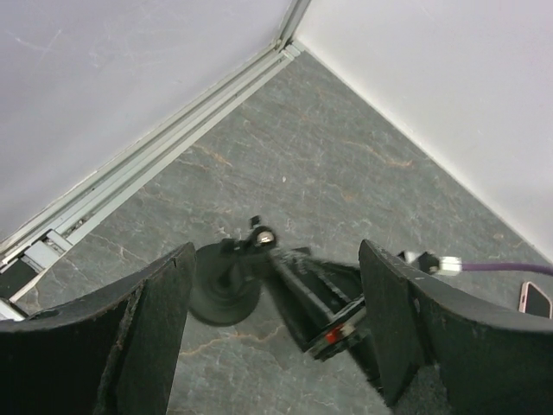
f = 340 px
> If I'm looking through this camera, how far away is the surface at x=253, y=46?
70.4 cm
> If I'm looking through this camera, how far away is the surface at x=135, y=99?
46.2 cm
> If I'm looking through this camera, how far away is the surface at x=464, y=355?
6.6 cm
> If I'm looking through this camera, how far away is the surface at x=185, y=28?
44.3 cm
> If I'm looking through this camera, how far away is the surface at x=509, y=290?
69.9 cm
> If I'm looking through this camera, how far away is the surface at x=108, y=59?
36.2 cm
